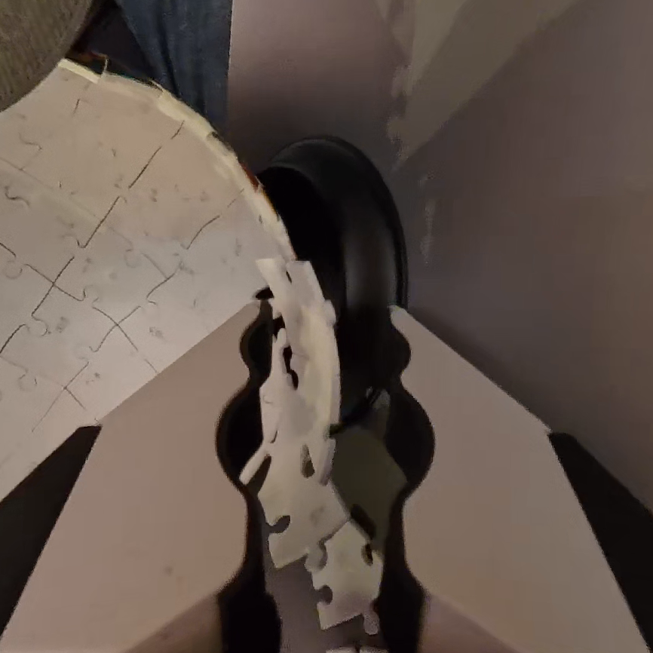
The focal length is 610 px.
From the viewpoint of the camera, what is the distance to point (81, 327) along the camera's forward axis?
0.20 meters

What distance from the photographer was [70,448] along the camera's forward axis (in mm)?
88

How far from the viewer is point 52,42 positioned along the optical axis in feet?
0.27

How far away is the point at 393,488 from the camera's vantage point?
6.24 inches

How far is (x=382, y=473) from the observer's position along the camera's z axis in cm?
16.2

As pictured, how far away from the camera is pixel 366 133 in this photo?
0.549ft

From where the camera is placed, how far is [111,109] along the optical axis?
158 mm

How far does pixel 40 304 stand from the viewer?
193 mm

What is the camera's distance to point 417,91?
15.3cm
